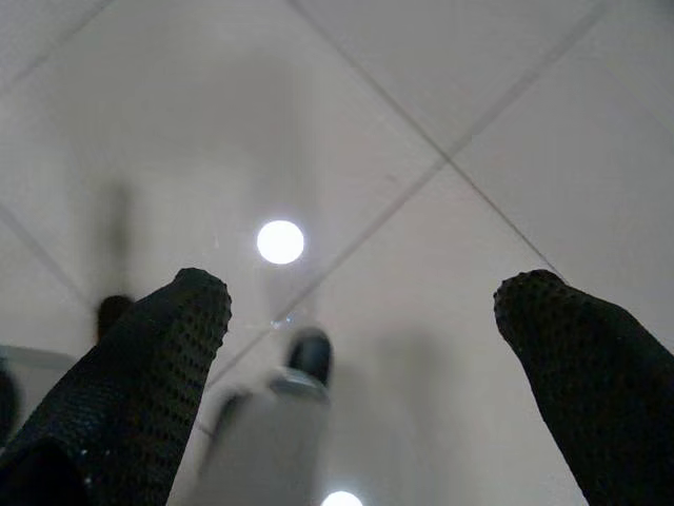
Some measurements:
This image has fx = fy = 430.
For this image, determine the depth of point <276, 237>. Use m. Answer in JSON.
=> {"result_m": 0.628}
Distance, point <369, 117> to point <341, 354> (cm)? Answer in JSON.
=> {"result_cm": 35.3}
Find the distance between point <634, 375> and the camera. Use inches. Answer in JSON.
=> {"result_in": 2.6}
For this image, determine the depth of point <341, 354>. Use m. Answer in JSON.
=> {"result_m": 0.632}
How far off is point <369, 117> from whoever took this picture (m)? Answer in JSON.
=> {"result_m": 0.632}
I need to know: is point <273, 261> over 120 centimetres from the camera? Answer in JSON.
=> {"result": false}
